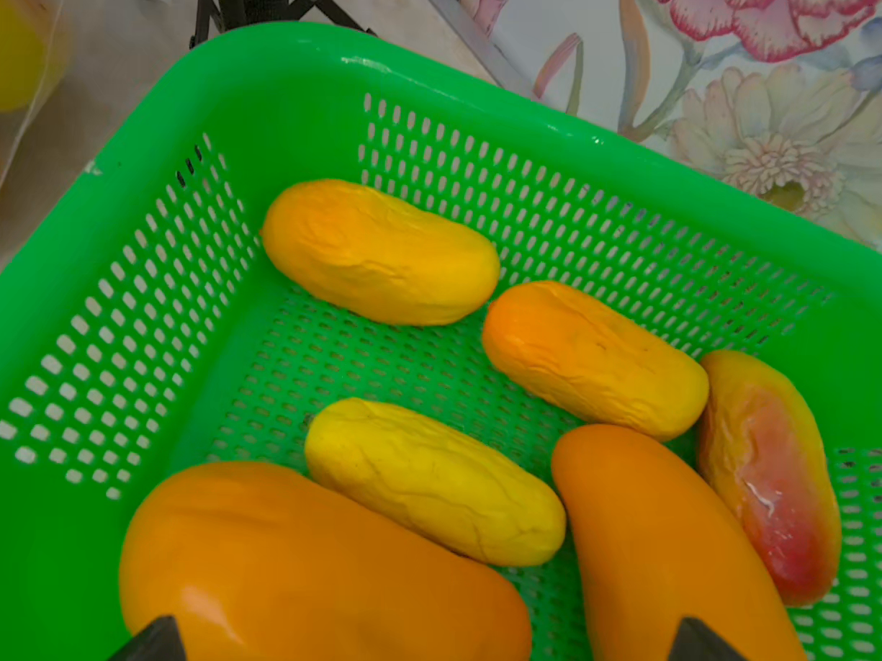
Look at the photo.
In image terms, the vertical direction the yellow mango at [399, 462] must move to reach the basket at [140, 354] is up.
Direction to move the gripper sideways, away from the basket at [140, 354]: right.
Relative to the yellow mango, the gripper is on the right.
